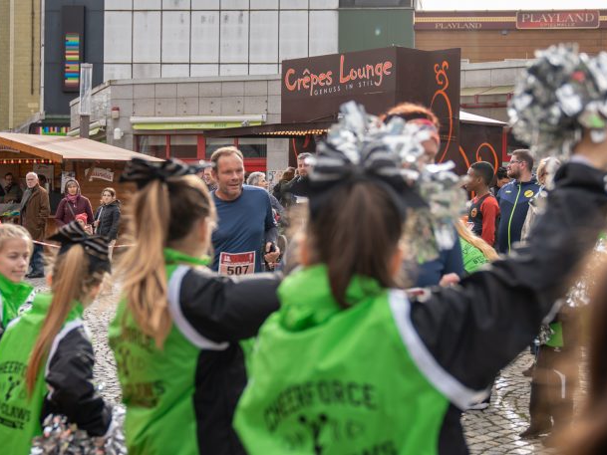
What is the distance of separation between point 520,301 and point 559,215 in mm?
208

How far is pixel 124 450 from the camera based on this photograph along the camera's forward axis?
3411 mm

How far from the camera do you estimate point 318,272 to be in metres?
2.13

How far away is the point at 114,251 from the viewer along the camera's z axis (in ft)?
55.1

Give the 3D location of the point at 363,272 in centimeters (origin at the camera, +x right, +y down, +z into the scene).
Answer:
(13, 10, 209)

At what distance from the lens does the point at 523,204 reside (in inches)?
319

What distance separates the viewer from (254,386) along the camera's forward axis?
2.19 m

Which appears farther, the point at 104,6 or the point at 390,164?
the point at 104,6

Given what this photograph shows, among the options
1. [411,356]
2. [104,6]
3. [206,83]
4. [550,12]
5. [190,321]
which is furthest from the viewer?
[550,12]

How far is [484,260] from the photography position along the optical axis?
657 centimetres

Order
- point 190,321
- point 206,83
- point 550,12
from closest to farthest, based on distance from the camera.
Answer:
point 190,321 < point 206,83 < point 550,12

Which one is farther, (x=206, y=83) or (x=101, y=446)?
(x=206, y=83)

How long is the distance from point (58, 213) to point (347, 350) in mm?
15636

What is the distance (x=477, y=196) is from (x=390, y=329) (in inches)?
263

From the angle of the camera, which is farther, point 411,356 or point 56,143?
point 56,143

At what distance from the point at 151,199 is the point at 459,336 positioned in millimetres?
1254

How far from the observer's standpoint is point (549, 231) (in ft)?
6.73

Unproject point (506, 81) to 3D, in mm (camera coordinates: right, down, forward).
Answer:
(5643, -4068, 26236)

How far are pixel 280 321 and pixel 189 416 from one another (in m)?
0.90

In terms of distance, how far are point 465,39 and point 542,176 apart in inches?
1700

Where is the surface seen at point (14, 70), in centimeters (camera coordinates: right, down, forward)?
(-1523, -830, 4918)

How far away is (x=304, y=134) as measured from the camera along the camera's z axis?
16.9 meters

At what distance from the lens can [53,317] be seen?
3.48 meters
